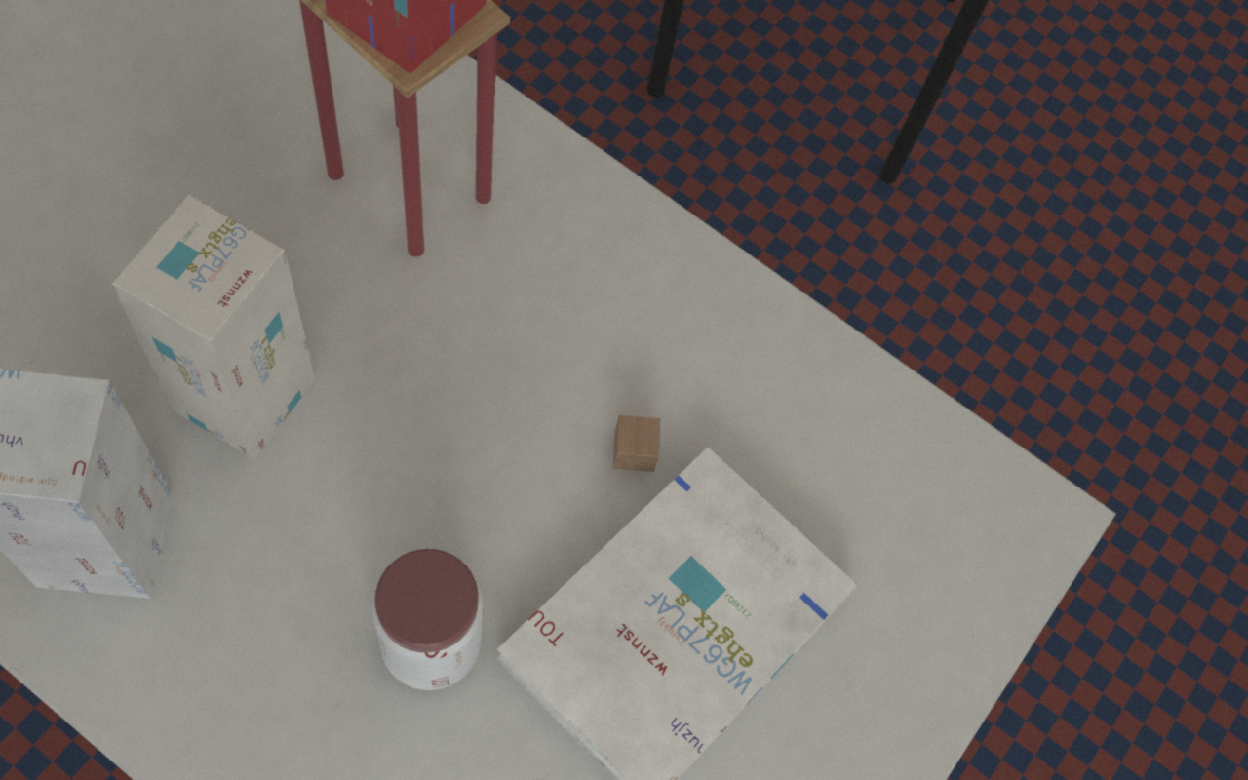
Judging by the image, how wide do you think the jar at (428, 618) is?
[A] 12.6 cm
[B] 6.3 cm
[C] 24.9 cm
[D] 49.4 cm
B
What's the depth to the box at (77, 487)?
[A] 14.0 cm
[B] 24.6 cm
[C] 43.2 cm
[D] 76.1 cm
D
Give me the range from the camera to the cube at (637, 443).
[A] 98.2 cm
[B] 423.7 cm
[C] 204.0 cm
A
